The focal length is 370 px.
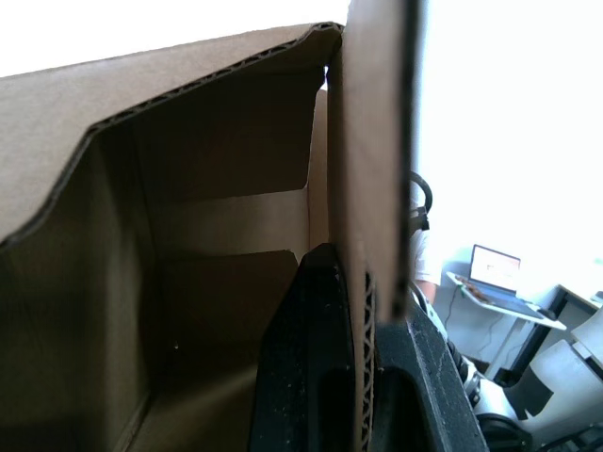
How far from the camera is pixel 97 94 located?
5.5cm

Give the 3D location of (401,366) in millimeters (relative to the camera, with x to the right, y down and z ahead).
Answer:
(17, 24, 62)

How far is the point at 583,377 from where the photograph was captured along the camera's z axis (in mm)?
308

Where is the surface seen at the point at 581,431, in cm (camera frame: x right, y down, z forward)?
(24.6, 18.0, 31.5)

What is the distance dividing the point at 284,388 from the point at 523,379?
1.258 feet

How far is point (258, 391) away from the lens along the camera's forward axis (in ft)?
0.192

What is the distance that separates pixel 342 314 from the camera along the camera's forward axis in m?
0.067

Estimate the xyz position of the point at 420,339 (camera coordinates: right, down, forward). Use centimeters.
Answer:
(2.2, 2.1, 6.6)

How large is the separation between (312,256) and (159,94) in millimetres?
45

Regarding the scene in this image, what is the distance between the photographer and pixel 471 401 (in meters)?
0.327

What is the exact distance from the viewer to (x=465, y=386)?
1.073ft

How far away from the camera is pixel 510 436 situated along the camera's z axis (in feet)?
1.044

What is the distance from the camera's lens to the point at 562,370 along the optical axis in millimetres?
321

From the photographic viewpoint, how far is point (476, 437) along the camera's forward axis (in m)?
0.056
